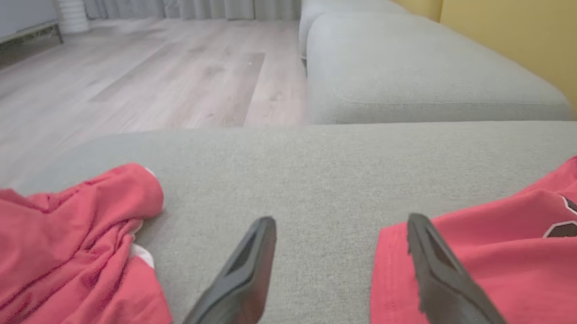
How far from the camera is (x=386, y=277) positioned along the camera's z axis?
216 millimetres

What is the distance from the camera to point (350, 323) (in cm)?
20.7

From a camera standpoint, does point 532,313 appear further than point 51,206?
No

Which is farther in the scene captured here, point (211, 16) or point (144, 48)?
point (211, 16)

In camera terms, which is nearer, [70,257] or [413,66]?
[70,257]

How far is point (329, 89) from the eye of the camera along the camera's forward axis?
756mm

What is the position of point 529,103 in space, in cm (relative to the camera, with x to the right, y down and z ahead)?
(50.5, -12.9, 66.0)

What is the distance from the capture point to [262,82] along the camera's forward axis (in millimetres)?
1919

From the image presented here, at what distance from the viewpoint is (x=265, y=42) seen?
9.003 feet

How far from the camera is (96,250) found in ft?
0.807

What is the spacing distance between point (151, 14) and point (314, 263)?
4.087 metres

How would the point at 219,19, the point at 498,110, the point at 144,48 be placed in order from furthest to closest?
the point at 219,19 > the point at 144,48 > the point at 498,110

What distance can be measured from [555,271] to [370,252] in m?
0.130

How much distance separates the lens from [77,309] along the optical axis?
0.195m

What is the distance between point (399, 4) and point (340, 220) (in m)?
2.231

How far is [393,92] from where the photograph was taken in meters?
0.686

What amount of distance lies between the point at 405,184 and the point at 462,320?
272 mm

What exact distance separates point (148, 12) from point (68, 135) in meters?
2.804

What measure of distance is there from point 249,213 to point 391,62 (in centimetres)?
64.1

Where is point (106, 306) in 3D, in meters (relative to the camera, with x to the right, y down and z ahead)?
(-0.108, 0.086, 0.208)

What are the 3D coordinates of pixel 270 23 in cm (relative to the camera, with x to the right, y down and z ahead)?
(-16.2, -134.6, 351.7)

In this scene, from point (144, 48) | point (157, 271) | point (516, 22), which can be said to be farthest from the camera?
point (144, 48)

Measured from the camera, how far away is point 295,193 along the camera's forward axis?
326mm
